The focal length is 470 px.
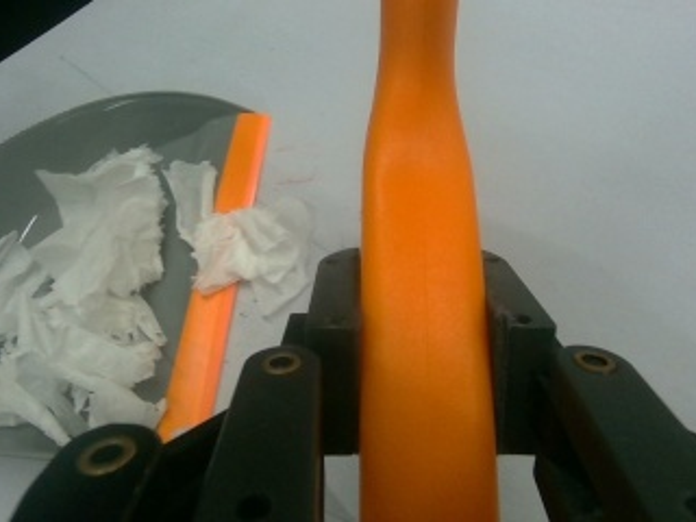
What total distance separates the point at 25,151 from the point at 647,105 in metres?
0.313

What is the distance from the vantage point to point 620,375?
0.219ft

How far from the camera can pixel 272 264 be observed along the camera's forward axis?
0.201 metres

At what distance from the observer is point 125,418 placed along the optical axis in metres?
0.180

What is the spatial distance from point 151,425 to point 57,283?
0.081 m

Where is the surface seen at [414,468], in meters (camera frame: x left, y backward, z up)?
(-0.011, -0.074, -0.033)

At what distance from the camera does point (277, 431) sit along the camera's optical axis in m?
0.058

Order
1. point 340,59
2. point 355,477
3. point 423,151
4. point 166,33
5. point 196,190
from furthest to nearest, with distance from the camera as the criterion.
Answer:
point 166,33 → point 340,59 → point 196,190 → point 355,477 → point 423,151

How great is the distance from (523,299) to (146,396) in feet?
0.507

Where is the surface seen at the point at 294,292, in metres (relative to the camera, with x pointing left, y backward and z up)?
(0.021, -0.191, -0.013)

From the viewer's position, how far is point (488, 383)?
8.0 cm

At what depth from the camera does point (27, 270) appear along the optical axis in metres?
0.221

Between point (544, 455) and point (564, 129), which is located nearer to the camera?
point (544, 455)

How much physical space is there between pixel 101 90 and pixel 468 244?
0.306 metres

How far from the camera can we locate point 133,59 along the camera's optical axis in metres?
0.318

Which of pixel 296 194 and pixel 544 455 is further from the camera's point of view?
pixel 296 194

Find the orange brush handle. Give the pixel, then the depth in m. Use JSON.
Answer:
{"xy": [427, 327], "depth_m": 0.082}

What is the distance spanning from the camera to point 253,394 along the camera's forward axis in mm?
65
